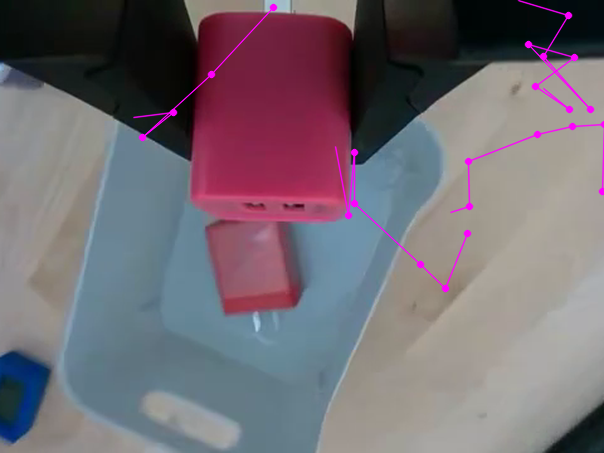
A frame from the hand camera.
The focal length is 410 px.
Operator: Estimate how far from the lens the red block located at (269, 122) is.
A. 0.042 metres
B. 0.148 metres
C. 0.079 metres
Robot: C
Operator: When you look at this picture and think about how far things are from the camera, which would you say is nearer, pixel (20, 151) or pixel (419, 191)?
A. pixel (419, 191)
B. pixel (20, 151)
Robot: A
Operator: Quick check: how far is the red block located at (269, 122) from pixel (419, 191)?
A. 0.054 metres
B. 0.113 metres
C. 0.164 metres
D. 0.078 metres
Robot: B
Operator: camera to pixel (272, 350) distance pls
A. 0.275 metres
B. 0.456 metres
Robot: A
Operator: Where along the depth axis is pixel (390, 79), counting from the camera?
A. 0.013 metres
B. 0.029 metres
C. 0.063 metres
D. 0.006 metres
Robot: C
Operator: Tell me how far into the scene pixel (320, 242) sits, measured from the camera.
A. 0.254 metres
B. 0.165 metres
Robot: A
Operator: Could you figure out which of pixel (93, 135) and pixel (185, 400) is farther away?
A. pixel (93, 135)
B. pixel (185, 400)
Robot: A
